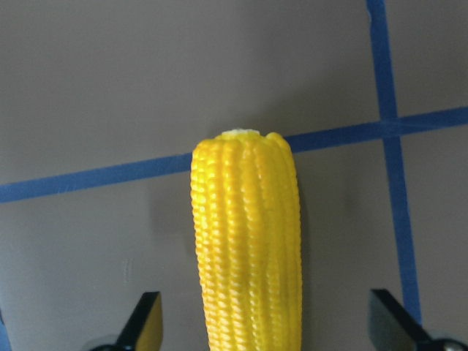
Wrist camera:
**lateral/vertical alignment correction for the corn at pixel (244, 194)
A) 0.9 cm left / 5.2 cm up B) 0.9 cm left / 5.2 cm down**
A) 0.9 cm left / 5.2 cm up

